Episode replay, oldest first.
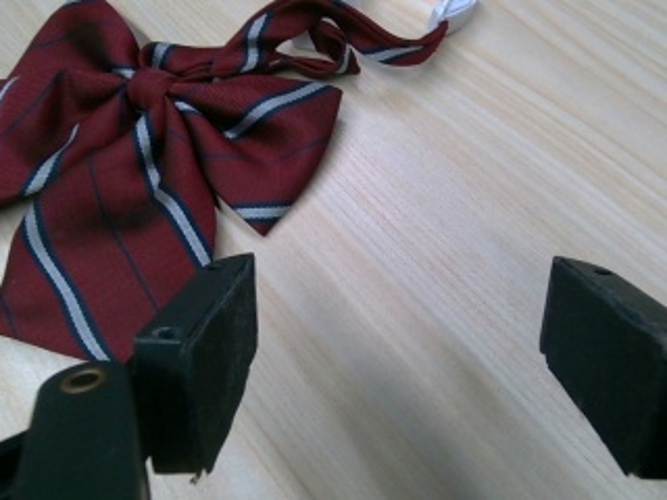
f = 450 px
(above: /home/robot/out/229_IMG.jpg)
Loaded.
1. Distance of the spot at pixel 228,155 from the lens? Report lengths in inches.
approximately 6.1 inches
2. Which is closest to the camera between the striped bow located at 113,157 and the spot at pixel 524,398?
the spot at pixel 524,398
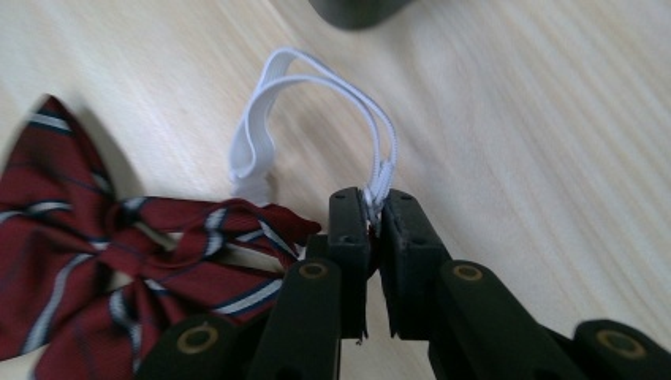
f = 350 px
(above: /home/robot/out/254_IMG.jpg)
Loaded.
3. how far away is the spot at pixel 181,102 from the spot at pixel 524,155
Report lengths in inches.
approximately 5.5 inches
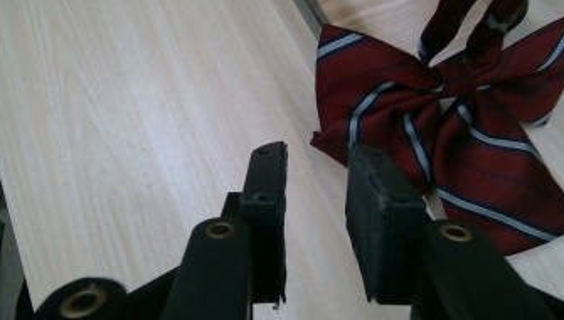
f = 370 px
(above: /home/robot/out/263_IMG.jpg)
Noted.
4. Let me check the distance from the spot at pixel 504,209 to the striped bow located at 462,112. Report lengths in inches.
approximately 2.1 inches
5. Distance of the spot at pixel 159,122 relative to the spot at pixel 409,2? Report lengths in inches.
approximately 6.7 inches
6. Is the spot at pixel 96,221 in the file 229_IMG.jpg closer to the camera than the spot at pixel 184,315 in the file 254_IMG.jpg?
nope
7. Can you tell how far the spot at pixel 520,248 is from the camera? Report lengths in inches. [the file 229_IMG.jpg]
approximately 5.6 inches
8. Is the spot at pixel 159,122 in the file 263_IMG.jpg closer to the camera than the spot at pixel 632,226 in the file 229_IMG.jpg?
nope
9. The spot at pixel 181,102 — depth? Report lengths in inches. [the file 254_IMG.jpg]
approximately 5.5 inches
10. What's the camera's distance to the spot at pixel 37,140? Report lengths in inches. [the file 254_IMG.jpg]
approximately 5.1 inches
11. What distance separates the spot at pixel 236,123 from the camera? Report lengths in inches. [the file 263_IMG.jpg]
approximately 8.9 inches
